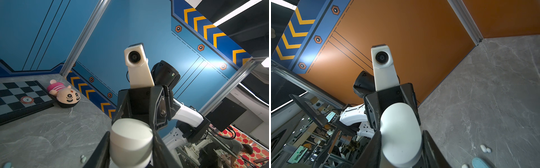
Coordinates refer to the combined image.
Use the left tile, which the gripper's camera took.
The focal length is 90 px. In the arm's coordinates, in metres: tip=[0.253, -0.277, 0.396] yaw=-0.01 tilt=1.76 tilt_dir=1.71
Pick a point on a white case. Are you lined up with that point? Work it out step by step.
White case: at (131, 139)
Going straight down, the gripper lands at: (130, 136)
Offset right in the image ≈ -0.003 m
Offset up in the image ≈ -0.011 m
Image right, in the arm's axes = (cos(yaw), sin(yaw)) = (cos(-0.01), sin(-0.01)) = (1.000, -0.010)
Image up, in the arm's axes = (-sin(yaw), cos(yaw)) = (0.010, 1.000)
Move = offset right × image right + offset up × image up = -0.003 × (1.000, -0.010) + (-0.011) × (0.010, 1.000) = (-0.003, -0.011) m
Goal = tip + move = (0.253, -0.277) + (-0.003, -0.011) = (0.250, -0.288) m
Distance to move = √((-0.003)² + (-0.011)²) = 0.011 m
Lined up (within 0.02 m)? 0.011 < 0.02, so yes
